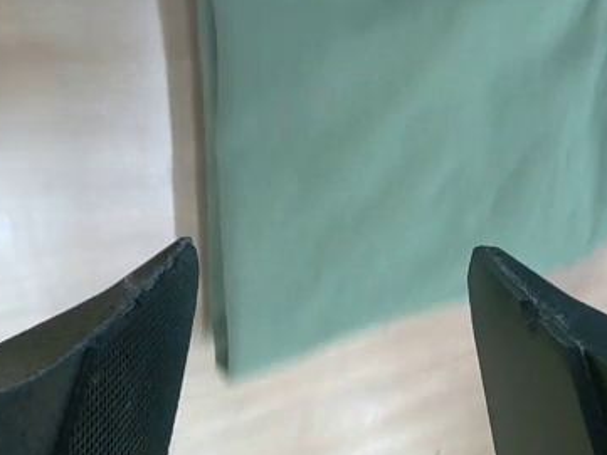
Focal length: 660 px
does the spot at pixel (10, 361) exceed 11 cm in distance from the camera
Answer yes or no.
no
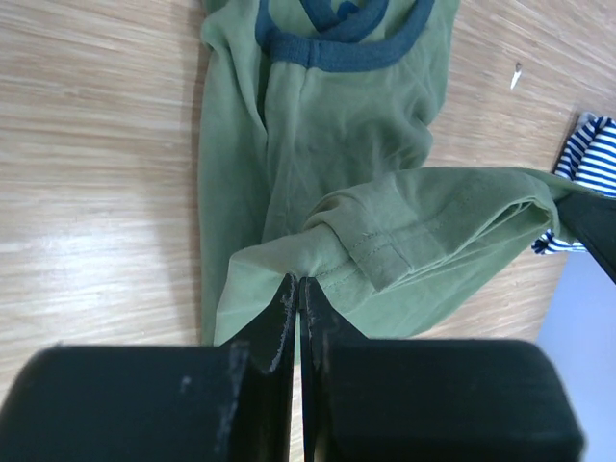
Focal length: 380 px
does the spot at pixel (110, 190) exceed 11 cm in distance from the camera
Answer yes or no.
yes
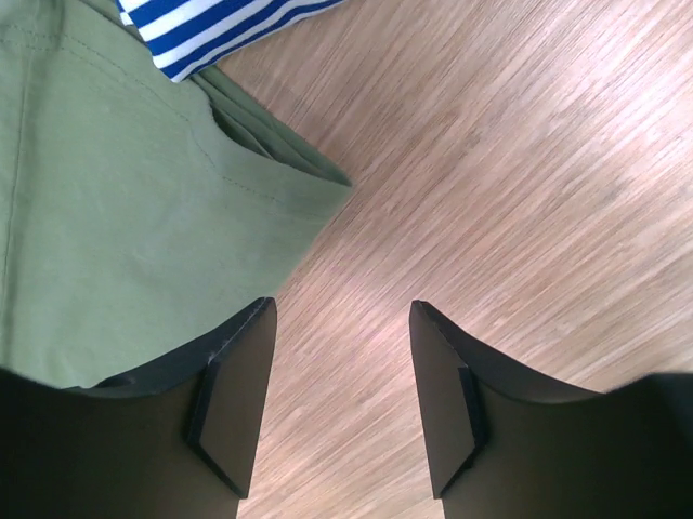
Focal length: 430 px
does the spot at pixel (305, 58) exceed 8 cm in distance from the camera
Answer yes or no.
yes
